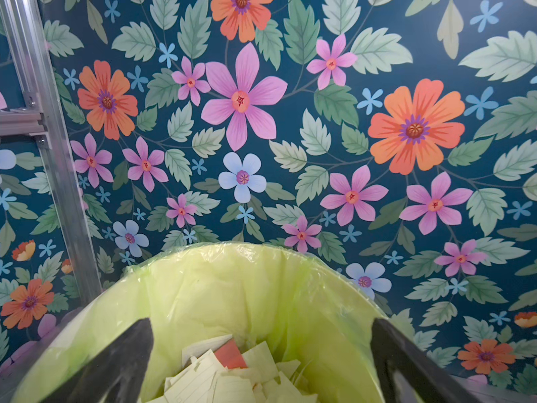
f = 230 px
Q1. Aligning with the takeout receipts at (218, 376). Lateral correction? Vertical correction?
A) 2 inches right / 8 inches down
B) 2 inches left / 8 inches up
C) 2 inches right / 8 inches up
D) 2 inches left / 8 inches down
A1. D

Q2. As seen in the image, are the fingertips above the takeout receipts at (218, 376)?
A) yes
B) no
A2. A

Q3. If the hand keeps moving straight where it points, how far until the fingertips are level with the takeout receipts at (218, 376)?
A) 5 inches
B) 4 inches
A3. B

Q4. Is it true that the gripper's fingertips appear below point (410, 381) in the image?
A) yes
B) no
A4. B

